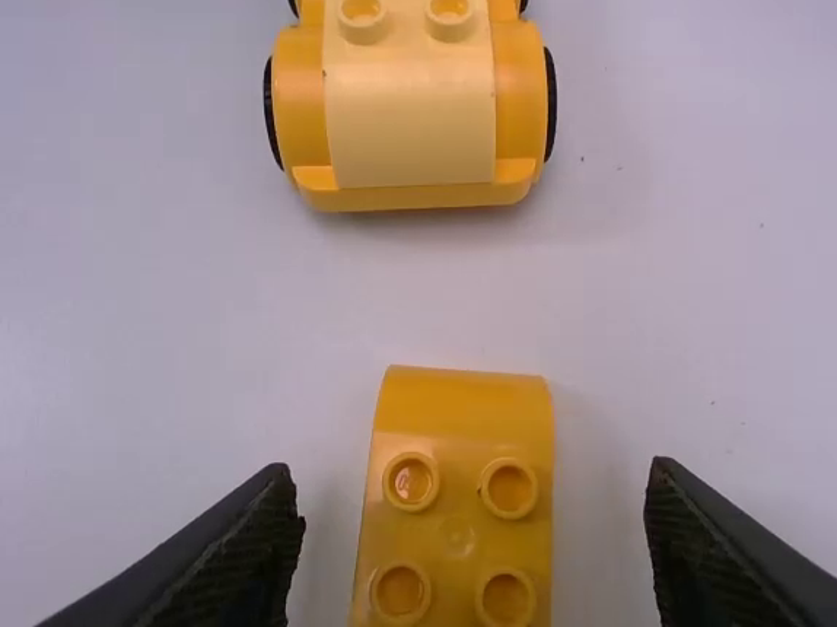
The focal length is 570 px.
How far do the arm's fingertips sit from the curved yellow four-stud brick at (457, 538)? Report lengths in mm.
7 mm in a straight line.
